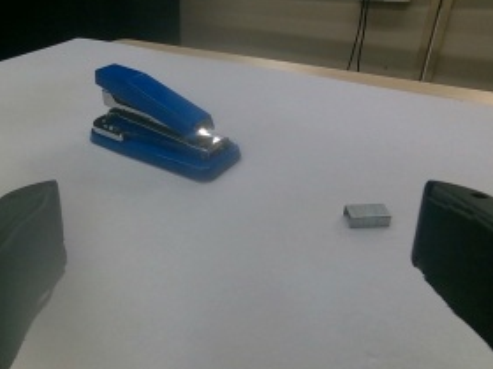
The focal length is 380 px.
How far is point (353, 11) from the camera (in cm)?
134.9
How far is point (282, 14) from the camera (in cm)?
147.9
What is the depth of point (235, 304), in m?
0.18
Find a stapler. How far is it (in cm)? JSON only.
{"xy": [154, 127], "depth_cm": 30.4}
